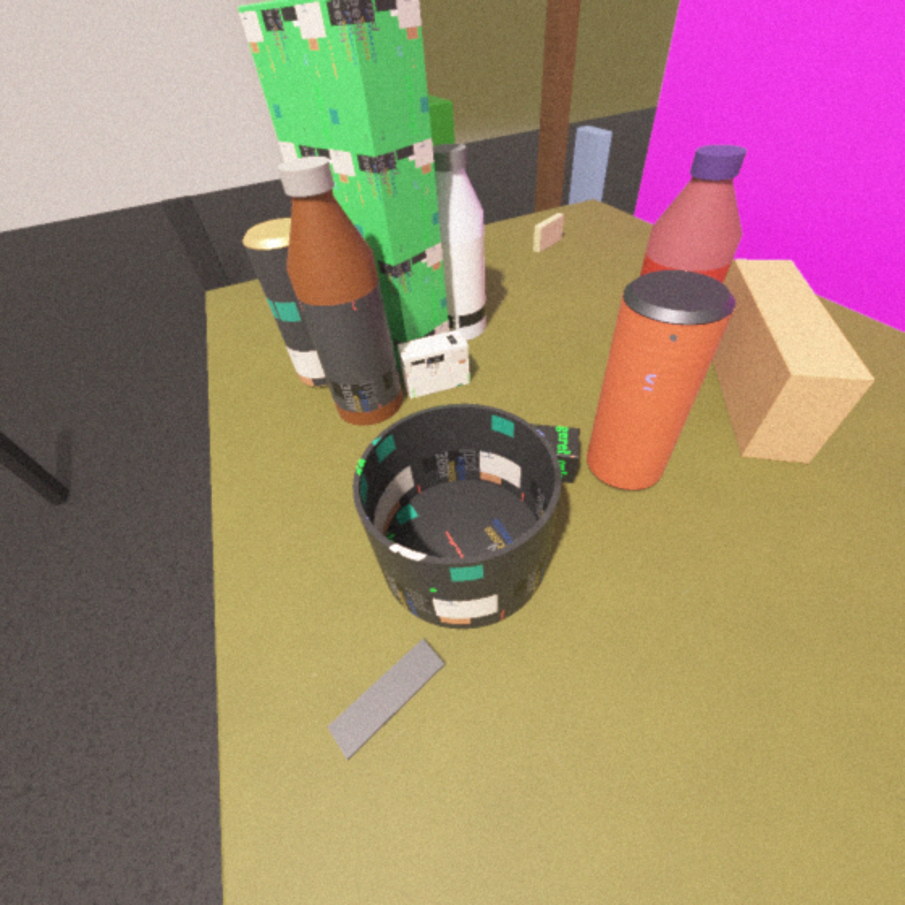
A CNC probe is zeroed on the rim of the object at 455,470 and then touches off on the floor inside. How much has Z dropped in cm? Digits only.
6.9

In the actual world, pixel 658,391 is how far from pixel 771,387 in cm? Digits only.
10.8

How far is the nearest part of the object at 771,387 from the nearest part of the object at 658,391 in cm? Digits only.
5.8

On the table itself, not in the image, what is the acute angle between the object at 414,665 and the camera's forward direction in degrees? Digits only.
52

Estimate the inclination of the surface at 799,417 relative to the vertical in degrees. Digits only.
0

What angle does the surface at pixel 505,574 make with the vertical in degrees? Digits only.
0

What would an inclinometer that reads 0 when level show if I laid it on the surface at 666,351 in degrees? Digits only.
90

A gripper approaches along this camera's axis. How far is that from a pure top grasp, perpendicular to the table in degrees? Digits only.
44

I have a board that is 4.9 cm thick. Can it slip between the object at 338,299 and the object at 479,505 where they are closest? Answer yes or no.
yes

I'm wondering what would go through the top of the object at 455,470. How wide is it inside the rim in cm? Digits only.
10.2

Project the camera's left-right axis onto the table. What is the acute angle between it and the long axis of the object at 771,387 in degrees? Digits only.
77

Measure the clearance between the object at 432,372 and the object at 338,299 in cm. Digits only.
0.6

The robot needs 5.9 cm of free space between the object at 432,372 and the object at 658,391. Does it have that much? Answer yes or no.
yes

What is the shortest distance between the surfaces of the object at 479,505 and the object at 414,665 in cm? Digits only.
1.0

